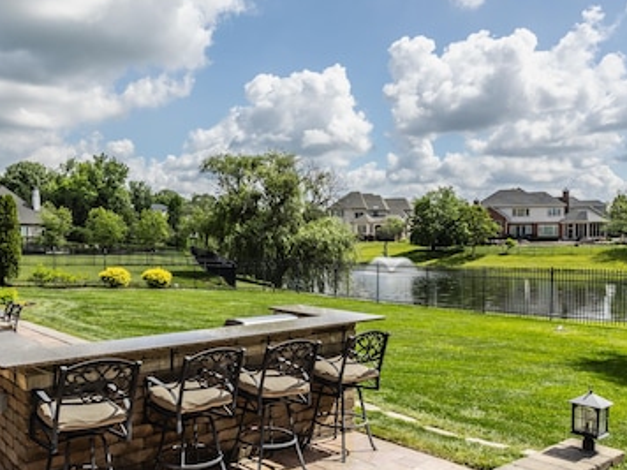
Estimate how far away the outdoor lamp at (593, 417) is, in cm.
377.7
